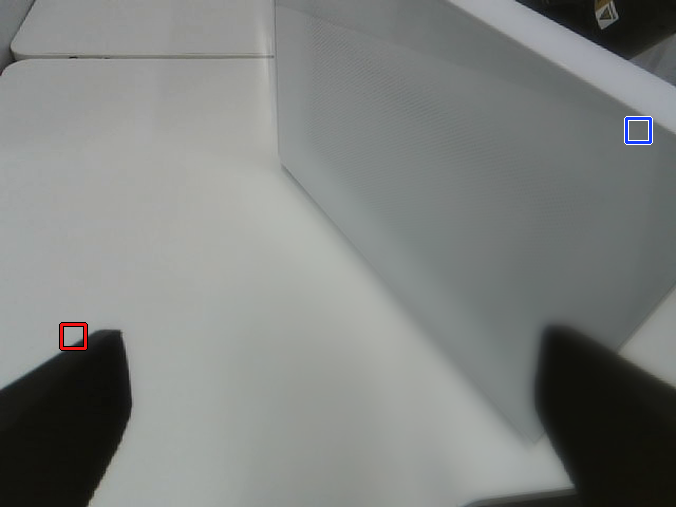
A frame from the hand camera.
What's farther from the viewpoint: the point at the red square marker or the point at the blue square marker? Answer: the point at the red square marker
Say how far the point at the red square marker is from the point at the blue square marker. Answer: about 39.1 centimeters
